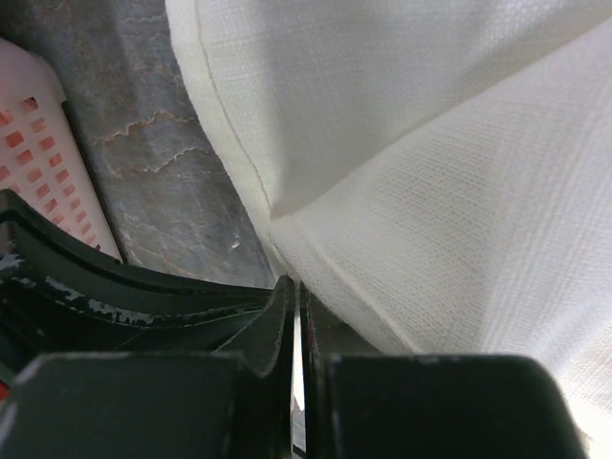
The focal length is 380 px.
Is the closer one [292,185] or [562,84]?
[562,84]

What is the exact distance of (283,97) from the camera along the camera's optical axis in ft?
0.36

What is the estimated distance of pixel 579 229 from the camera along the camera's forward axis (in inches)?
3.04

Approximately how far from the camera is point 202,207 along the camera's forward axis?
182 millimetres

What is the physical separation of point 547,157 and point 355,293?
0.174ft

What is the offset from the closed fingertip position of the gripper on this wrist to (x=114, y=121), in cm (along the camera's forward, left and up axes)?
(3.4, 9.2, 7.4)

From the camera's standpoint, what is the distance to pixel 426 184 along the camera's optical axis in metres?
0.09

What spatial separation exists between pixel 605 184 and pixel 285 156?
8.4cm

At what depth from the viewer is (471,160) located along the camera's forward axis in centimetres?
8.3

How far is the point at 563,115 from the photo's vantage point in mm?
71

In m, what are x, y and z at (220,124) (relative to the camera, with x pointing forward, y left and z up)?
(0.121, 0.027, 0.034)

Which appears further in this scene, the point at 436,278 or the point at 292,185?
the point at 292,185

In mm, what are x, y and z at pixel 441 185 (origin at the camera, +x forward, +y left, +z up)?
(89, -33, 11)

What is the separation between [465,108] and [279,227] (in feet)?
0.21

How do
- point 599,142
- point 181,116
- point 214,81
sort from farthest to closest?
1. point 181,116
2. point 214,81
3. point 599,142

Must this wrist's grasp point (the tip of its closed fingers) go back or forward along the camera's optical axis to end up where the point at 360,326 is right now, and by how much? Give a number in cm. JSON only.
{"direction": "back", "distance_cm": 5.1}

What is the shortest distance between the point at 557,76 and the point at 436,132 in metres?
0.03

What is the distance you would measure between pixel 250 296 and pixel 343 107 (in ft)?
0.27

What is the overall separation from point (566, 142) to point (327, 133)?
0.06 meters

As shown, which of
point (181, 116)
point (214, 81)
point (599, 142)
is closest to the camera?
point (599, 142)

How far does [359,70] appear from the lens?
0.10 meters

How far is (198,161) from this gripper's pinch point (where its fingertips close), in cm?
6.9

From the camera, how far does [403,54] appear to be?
3.49 inches

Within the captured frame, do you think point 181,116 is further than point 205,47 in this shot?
Yes

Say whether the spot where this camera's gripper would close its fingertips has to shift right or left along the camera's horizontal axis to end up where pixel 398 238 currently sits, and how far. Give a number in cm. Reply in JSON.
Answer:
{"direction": "right", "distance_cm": 2.6}

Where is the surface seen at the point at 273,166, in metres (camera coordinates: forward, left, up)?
(0.126, 0.010, 0.021)

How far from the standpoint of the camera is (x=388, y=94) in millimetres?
96
